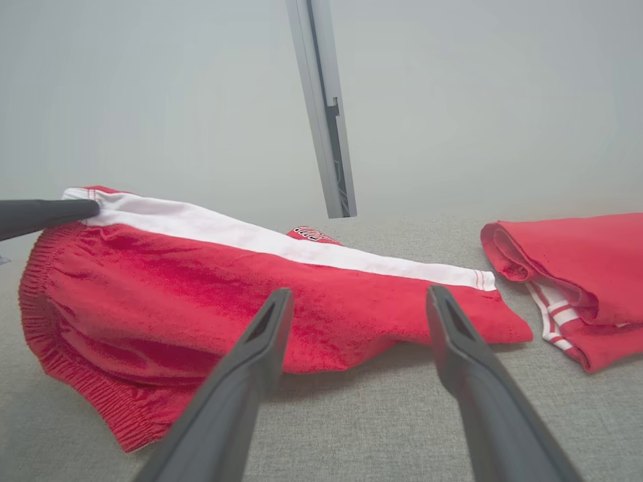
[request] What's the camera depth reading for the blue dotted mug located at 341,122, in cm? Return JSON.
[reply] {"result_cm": null}
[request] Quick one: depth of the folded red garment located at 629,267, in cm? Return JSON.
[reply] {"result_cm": 21.6}
